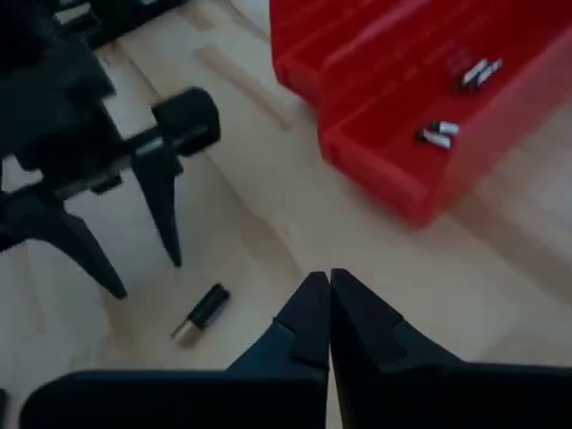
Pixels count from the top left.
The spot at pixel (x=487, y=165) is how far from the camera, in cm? 28.7 centimeters.
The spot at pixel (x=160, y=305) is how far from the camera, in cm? 28.9 centimeters.
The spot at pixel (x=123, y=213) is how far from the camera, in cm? 34.9 centimeters.
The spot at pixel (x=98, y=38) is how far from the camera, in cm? 52.7 centimeters.
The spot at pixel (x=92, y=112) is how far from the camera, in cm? 22.3 centimeters.
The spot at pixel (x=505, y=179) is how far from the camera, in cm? 29.3 centimeters.
